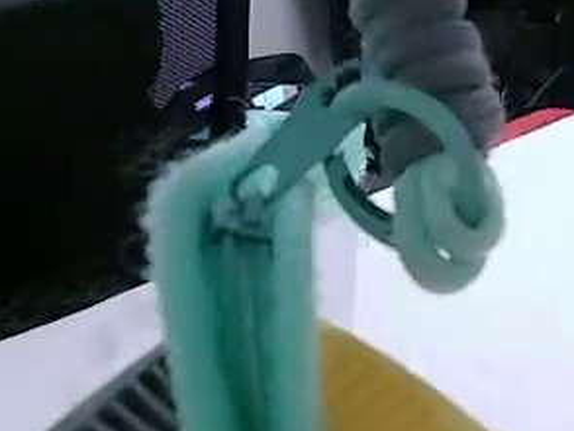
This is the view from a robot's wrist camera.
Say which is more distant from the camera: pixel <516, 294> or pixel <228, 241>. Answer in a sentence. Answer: Pixel <516, 294> sits farther back.
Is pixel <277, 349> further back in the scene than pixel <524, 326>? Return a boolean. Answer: False
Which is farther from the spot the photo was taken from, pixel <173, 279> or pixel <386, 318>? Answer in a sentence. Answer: Pixel <386, 318> is the more distant one.
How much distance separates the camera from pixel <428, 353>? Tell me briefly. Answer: 17.8 inches or so.
